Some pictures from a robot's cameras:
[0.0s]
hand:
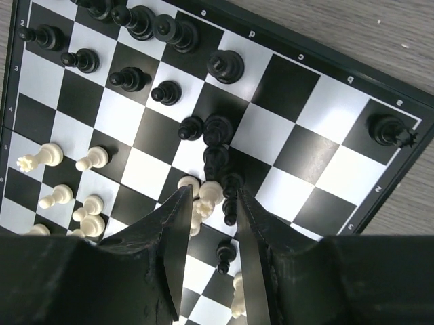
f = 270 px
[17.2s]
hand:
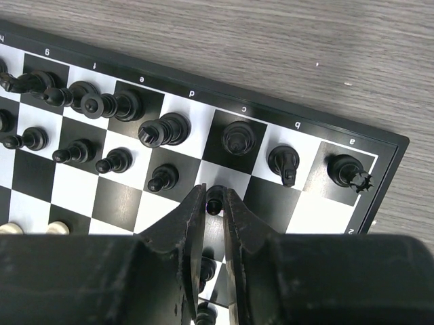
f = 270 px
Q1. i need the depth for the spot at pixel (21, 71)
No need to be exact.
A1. 167 millimeters

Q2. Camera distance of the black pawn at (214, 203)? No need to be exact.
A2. 147 millimeters

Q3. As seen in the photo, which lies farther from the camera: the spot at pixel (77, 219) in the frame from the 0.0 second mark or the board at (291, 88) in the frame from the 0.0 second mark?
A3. the spot at pixel (77, 219) in the frame from the 0.0 second mark

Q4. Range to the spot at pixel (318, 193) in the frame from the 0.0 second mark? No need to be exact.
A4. 177 millimeters

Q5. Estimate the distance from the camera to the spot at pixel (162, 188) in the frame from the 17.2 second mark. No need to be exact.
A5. 152 millimeters

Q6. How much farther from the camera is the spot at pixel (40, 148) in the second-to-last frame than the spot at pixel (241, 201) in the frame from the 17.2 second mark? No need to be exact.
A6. 86 millimeters

